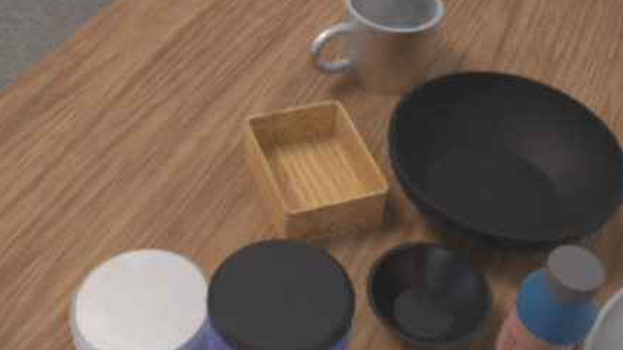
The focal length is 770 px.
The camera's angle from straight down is 44°.
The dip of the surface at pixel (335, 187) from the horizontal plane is 0°.
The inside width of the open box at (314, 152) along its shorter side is 7.3 centimeters.
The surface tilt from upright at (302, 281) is 90°.
